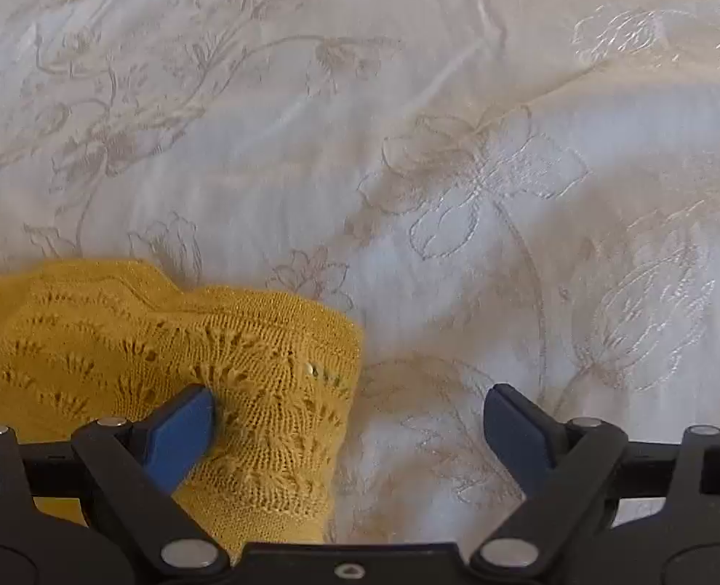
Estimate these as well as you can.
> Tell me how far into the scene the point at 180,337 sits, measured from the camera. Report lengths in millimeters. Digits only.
161
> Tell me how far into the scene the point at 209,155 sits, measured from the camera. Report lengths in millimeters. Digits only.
224
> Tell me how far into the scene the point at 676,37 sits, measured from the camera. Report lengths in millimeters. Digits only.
190
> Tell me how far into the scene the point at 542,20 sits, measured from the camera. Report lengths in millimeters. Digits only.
212
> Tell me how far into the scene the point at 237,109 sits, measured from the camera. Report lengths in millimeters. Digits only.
233
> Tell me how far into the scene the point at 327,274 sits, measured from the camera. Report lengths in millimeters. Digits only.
185
